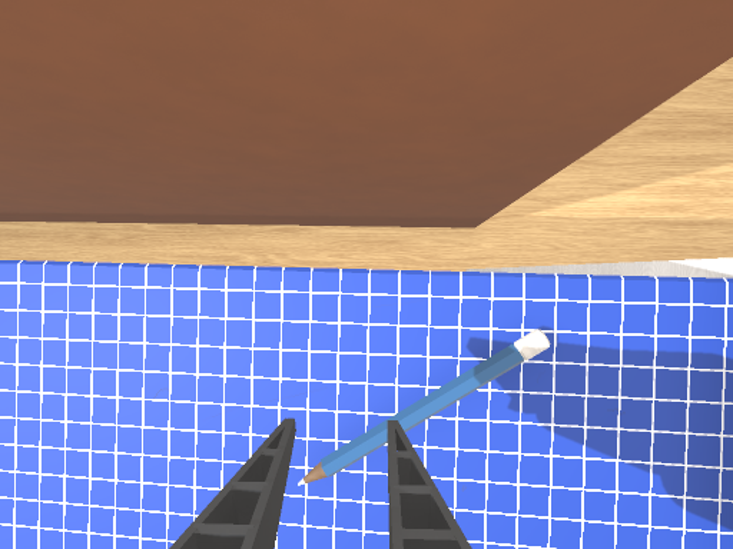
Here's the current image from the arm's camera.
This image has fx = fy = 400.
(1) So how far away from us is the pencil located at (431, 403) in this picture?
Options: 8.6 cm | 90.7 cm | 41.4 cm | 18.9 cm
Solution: 18.9 cm
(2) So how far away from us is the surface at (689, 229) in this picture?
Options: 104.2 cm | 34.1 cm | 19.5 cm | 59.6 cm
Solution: 104.2 cm
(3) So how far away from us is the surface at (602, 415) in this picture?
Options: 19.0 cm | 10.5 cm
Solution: 19.0 cm
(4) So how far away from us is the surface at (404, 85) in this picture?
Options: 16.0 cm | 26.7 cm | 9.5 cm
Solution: 26.7 cm
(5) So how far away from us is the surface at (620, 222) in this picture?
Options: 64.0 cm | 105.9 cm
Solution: 105.9 cm
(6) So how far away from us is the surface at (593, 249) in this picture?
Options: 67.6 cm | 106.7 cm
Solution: 106.7 cm
